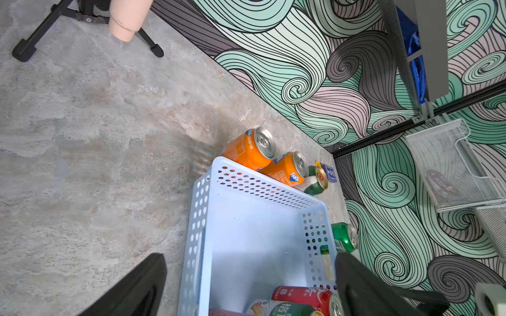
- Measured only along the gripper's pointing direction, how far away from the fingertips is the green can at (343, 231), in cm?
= 23.5
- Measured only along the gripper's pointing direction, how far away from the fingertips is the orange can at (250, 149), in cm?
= 19.2
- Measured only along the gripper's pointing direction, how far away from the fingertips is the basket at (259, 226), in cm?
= 20.9
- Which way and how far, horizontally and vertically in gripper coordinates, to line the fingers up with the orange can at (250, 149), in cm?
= 0.1 right, 2.2 down
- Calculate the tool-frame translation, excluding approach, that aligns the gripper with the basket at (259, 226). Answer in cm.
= 2.0 right, 19.2 down
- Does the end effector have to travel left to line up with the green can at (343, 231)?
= nope
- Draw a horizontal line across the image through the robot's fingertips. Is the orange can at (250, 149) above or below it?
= above
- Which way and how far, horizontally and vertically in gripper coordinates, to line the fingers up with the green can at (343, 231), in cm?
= 21.8 right, 23.3 down
